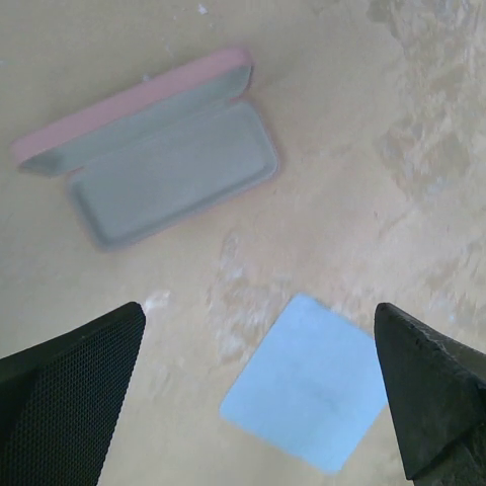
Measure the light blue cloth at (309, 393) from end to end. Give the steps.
Real size: about 13.2 cm
Edges: (276, 444), (354, 327)
Size in pixels = sqrt((354 - 276)^2 + (444 - 327)^2) = 141 px
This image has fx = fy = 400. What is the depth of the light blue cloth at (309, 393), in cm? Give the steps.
Depth = focal length * real size / size in pixels = 400 * 13.2 / 141 = 37.4 cm
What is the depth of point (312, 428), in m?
0.372
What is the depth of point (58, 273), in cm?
32.0
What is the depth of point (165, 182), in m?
0.326
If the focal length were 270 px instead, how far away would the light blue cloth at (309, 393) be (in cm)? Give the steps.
Depth = focal length * real size / size in pixels = 270 * 13.2 / 141 = 25.3 cm
